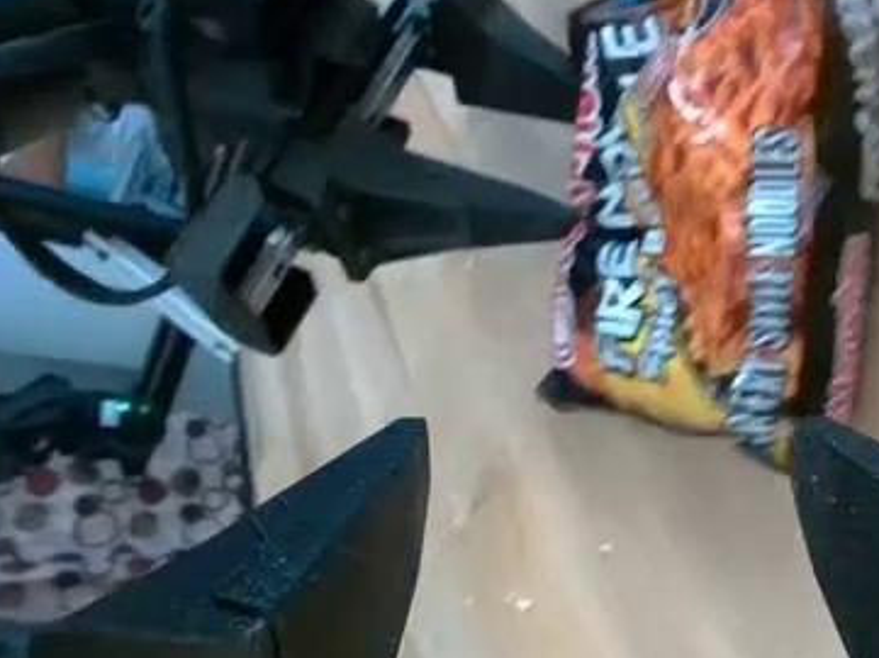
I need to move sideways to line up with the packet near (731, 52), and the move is twenty-nine millimetres right.
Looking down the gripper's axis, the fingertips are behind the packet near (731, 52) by eighty-nine millimetres.
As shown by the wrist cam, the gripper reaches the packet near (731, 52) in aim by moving up.
